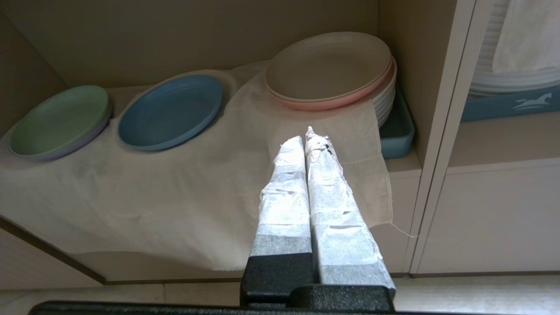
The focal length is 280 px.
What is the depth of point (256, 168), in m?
0.422
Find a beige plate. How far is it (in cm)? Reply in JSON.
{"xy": [328, 66], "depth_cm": 47.8}
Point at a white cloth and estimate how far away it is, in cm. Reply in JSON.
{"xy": [175, 192], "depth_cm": 45.9}
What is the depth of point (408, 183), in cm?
41.7
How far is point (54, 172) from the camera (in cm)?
49.1
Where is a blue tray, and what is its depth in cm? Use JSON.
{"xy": [398, 131], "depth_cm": 41.1}
